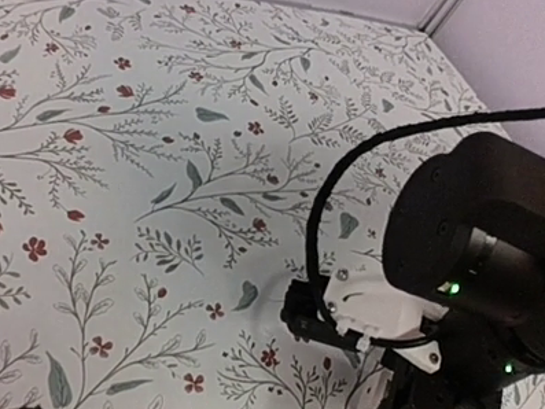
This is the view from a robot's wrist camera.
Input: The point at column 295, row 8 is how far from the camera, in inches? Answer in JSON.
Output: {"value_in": 24.8}
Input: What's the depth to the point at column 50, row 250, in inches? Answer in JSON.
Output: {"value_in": 11.2}
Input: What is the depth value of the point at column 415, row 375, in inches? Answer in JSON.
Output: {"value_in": 9.3}
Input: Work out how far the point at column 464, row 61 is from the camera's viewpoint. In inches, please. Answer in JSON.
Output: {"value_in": 32.1}
